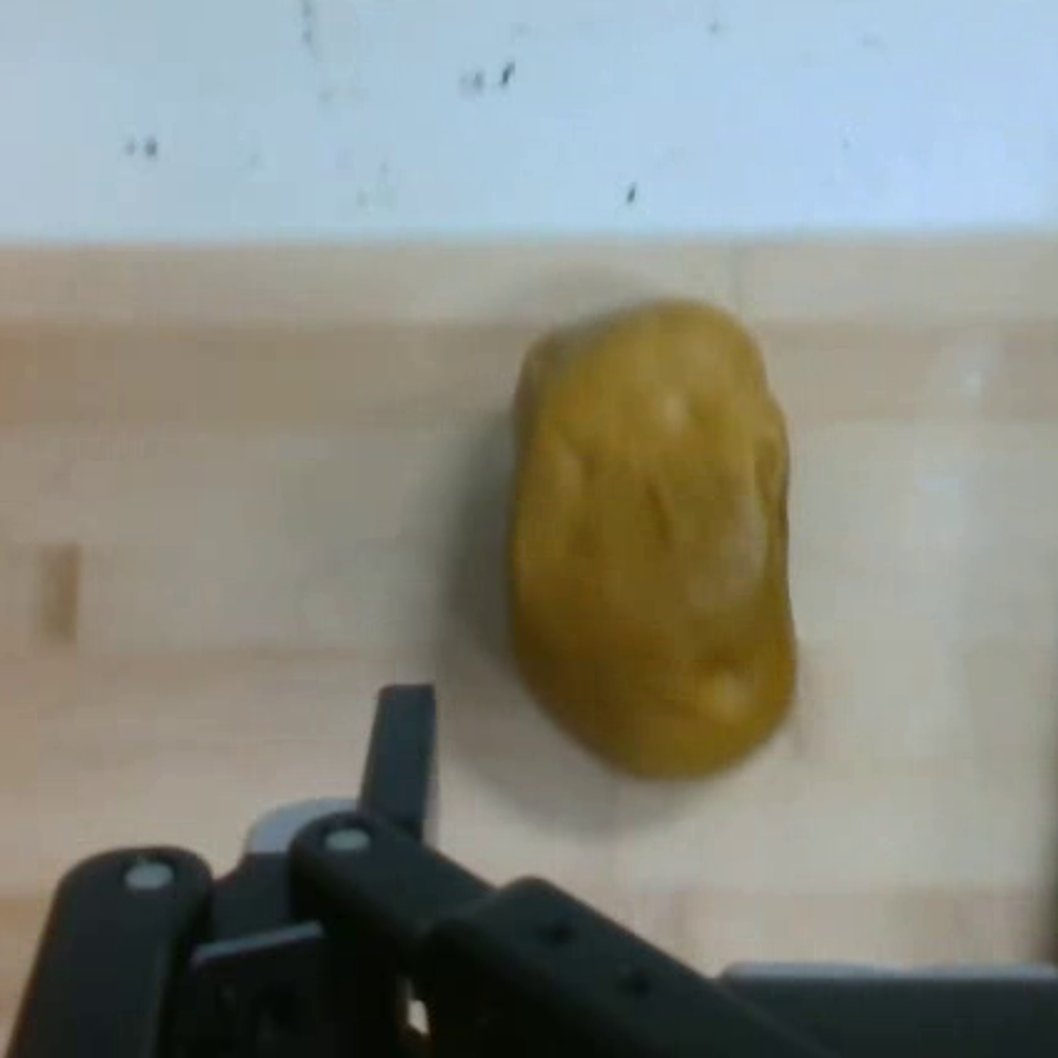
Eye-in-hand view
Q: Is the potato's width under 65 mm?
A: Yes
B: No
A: A: Yes
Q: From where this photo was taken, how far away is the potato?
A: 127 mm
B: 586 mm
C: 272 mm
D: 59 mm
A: C: 272 mm
